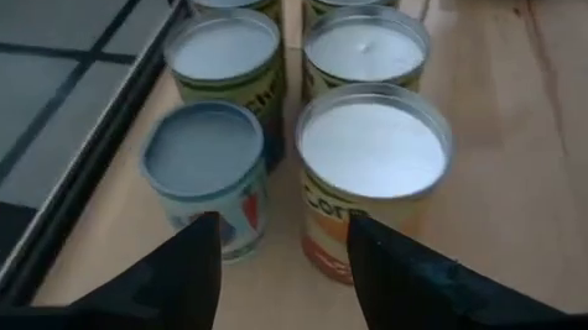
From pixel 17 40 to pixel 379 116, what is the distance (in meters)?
2.34

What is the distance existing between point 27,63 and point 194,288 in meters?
2.18

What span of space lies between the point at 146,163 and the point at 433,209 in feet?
0.72

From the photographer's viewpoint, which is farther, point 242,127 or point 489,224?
point 489,224

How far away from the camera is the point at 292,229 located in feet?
0.82

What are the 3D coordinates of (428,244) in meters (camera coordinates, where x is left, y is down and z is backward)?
(-0.096, 0.057, -0.296)

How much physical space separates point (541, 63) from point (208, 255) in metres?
0.43

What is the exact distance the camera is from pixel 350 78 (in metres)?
0.19

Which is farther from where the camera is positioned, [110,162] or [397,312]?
[110,162]

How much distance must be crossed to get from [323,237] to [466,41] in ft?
1.07

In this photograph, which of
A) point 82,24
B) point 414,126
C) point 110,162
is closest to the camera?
point 414,126

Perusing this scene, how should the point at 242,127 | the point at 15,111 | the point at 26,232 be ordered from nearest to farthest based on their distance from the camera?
the point at 242,127
the point at 26,232
the point at 15,111

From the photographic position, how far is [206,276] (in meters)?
0.08

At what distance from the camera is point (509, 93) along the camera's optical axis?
385 millimetres

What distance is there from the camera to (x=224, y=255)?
0.23 meters

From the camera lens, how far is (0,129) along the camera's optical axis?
1.54 metres

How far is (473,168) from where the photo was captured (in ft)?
1.10

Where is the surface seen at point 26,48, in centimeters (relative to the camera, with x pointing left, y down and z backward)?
(132.3, -57.7, -185.4)

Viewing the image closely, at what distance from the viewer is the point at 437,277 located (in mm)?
71

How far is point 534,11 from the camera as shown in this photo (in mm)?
457

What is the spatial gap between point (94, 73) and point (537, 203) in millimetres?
1817

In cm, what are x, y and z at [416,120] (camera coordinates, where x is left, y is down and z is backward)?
(-5.2, -1.9, -17.7)

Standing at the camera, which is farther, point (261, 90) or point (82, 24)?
point (82, 24)
